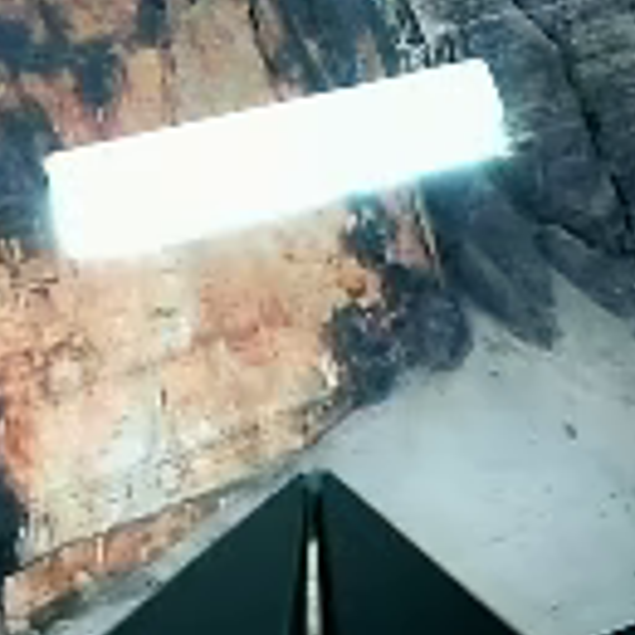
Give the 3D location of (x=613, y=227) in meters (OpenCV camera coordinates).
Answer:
(0.145, -0.044, 0.584)

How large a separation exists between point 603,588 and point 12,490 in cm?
26.8

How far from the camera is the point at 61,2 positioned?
52.5 cm

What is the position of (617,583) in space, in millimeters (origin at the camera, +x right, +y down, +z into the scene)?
(137, 122, 538)

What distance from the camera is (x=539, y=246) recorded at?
1.885ft

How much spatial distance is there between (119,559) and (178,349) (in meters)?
0.096

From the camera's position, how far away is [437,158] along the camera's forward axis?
0.575 metres

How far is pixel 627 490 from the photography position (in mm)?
551

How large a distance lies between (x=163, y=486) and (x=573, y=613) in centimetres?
19.3

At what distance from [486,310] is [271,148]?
0.127m

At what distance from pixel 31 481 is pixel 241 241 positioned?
145mm

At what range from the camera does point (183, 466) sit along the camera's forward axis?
51.6 centimetres

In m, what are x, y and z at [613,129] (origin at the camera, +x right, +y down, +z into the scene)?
(0.148, -0.095, 0.597)

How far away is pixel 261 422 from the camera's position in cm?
52.7

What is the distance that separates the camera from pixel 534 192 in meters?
0.581

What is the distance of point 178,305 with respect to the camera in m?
0.532

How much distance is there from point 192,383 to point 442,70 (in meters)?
0.202

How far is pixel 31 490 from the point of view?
49.2cm
